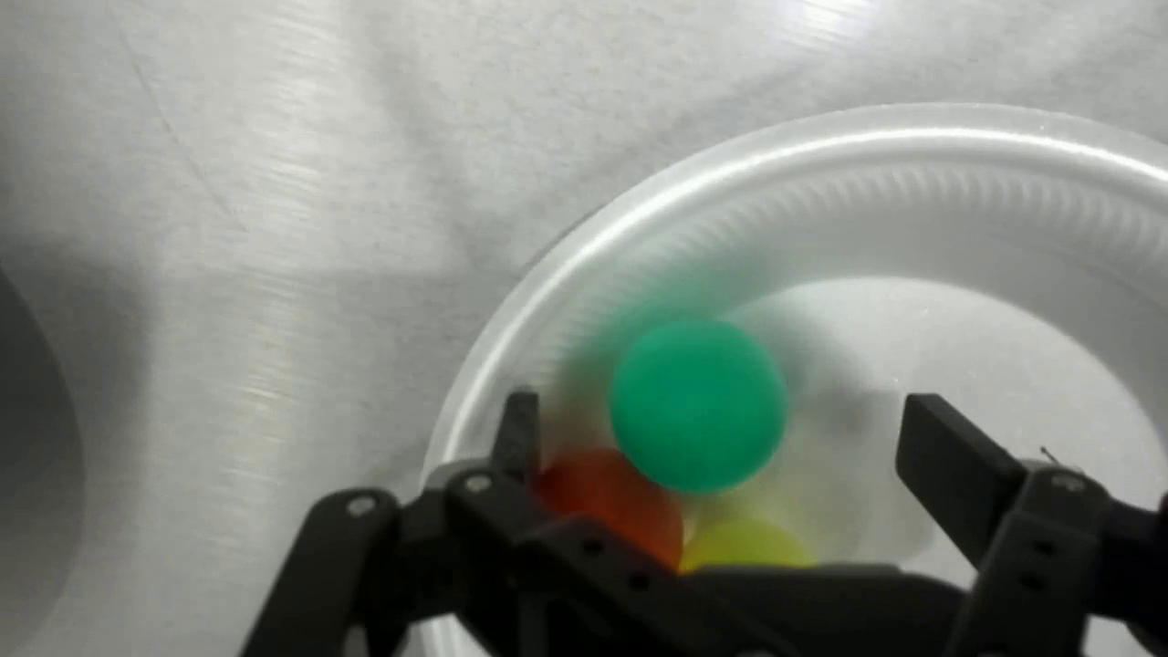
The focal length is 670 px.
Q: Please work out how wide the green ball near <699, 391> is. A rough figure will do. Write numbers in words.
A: Four centimetres
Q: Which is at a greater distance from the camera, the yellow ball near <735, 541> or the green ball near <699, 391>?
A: The yellow ball
